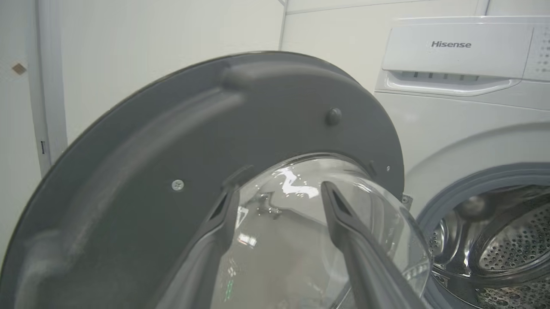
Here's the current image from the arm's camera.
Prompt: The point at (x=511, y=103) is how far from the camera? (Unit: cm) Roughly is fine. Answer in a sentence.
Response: The point at (x=511, y=103) has a depth from the camera of 28cm.

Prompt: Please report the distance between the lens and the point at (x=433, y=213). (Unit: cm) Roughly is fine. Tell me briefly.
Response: Measured from the camera, the point at (x=433, y=213) is 35cm away.

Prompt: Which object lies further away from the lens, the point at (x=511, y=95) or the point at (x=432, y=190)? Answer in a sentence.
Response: When the point at (x=511, y=95) and the point at (x=432, y=190) are compared by camera distance, the farther is the point at (x=432, y=190).

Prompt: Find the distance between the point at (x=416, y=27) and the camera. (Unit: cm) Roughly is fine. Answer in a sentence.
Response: In camera coordinates, the point at (x=416, y=27) has a depth of 35cm.

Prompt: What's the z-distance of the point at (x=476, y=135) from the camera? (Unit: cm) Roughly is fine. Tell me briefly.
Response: The point at (x=476, y=135) is at a depth of 31cm.

